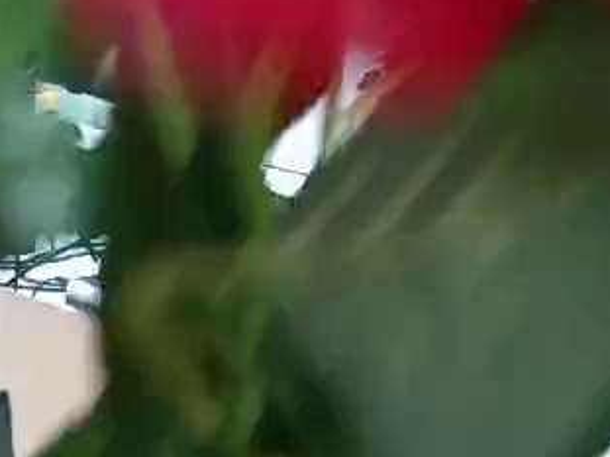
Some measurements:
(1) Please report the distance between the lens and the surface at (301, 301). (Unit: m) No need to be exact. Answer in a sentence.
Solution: The depth is 0.09 m.
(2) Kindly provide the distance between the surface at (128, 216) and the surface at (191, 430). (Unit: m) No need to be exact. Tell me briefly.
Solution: Estimated: 0.03 m.
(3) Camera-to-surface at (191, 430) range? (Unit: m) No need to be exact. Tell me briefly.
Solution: Somewhere near 0.10 m.
